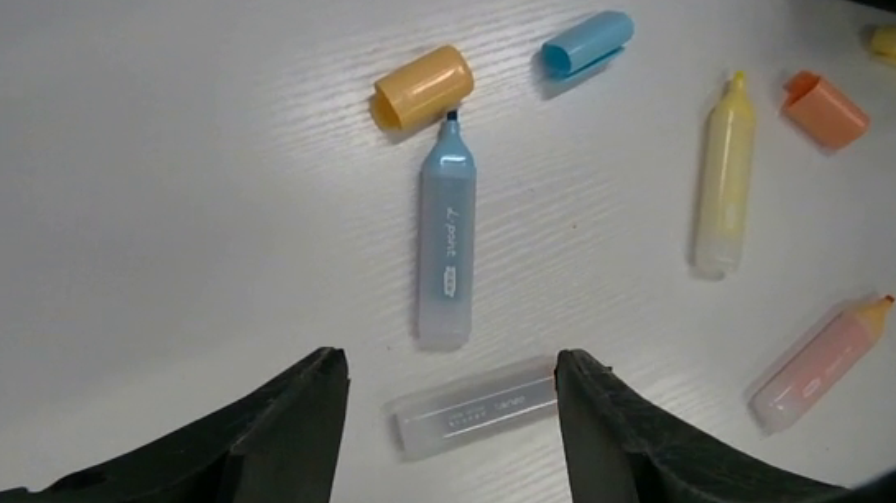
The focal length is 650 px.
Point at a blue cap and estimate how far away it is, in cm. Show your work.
Pixel: (587, 43)
Opposite edges: (542, 69), (631, 20)
Size in the image = √((631 − 542)² + (69 − 20)²) = 102 px
Actual size ≈ 4.7 cm
Distance from the camera = focal length × actual size / size in the image = 650 × 4.7 / 102 = 30.0 cm
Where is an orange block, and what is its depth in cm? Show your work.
Pixel: (826, 112)
Opposite edges: (786, 83), (855, 139)
Size in the image = √((855 − 786)² + (139 − 83)²) = 89 px
Actual size ≈ 4.7 cm
Distance from the camera = focal length × actual size / size in the image = 650 × 4.7 / 89 = 34.3 cm
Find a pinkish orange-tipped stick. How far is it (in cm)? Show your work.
Pixel: (817, 365)
Opposite edges: (808, 342), (842, 377)
Size in the image = √((842 − 808)² + (377 − 342)²) = 49 px
Actual size ≈ 2.4 cm
Distance from the camera = focal length × actual size / size in the image = 650 × 2.4 / 49 = 31.8 cm
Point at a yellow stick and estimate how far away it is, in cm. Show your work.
Pixel: (725, 183)
Opposite edges: (714, 277), (735, 73)
Size in the image = √((735 − 714)² + (277 − 73)²) = 205 px
Actual size ≈ 10.5 cm
Distance from the camera = focal length × actual size / size in the image = 650 × 10.5 / 205 = 33.3 cm
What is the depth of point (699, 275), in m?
0.33
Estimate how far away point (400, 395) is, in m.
0.28
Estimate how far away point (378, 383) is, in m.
0.28
